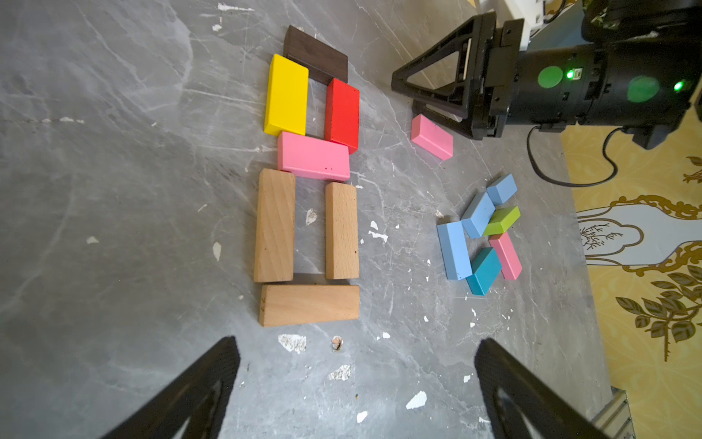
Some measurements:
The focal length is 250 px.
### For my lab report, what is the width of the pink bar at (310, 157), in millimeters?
31 mm

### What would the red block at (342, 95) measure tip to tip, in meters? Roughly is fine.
0.06 m

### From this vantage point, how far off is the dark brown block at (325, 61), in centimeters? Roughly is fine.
23 cm

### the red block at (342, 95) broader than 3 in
No

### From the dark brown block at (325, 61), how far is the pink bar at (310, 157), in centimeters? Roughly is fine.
9 cm

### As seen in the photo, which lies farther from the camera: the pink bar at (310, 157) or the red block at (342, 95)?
The red block

